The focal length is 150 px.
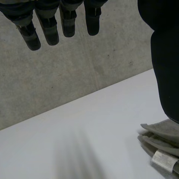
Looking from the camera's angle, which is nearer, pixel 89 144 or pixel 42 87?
pixel 89 144

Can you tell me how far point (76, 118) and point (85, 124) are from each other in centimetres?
6.3

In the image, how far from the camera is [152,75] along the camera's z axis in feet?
2.457

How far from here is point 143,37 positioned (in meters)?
0.751

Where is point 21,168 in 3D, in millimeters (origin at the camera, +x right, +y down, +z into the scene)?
(-202, 235, 440)

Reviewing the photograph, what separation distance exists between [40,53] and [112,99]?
371mm

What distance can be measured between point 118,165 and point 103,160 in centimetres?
4.3

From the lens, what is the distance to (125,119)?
0.527 metres

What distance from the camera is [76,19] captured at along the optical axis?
64.0cm

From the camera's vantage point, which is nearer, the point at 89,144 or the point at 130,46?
the point at 89,144

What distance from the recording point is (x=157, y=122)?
0.477m

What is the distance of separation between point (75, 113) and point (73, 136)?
5.17 inches

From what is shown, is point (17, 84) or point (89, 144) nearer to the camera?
point (89, 144)

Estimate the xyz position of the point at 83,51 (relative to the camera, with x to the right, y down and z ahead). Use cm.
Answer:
(-2.8, -17.6, 68.6)

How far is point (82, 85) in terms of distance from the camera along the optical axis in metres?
0.730

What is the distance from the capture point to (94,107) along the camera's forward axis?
0.631 m

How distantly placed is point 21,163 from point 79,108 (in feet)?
0.981

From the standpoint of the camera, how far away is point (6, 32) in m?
0.582

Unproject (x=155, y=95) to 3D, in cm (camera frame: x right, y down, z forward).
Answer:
(28.0, 2.8, 60.1)

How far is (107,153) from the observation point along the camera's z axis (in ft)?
1.381

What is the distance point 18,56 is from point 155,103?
58.8 cm
